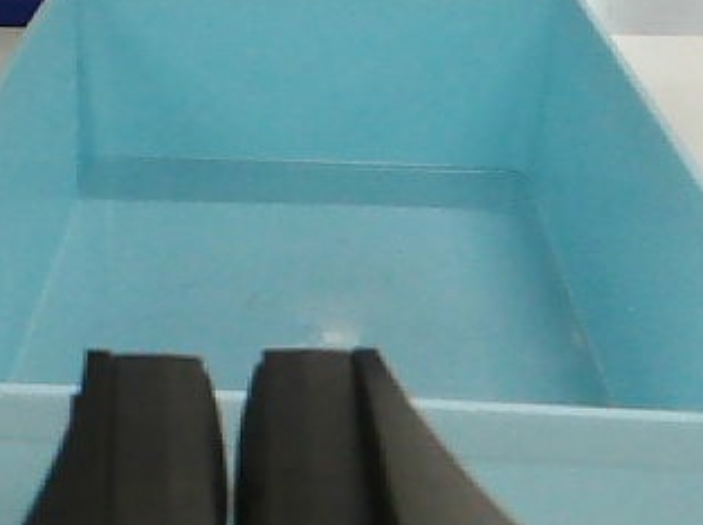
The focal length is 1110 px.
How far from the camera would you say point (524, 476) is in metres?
0.267

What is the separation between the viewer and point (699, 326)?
0.348m

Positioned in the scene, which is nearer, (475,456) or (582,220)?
(475,456)

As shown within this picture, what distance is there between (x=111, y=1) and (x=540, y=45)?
0.680ft

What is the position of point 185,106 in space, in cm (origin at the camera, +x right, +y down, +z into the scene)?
(-8.3, -7.8, 54.8)

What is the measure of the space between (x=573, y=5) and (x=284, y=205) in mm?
161

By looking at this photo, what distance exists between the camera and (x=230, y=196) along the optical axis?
20.98 inches

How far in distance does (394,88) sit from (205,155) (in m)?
0.102

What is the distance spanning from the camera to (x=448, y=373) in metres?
0.433

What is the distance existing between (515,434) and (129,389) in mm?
169

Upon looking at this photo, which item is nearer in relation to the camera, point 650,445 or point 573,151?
point 650,445

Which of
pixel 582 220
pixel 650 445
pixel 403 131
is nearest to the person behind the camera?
pixel 650 445

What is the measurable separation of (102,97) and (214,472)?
47.4 centimetres

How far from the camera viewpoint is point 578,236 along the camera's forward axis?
473mm

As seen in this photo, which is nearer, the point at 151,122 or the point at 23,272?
the point at 23,272

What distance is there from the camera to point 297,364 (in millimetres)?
108

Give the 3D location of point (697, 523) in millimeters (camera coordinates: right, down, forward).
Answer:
(79, 60, 277)

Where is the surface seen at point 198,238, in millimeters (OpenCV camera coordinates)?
(-69, -10, 500)

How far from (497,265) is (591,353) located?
0.221 ft

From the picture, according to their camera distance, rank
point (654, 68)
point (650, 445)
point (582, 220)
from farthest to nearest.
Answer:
point (654, 68) → point (582, 220) → point (650, 445)

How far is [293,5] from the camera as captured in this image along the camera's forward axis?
0.522m

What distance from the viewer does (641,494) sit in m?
0.271

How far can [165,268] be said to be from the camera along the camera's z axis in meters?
0.480
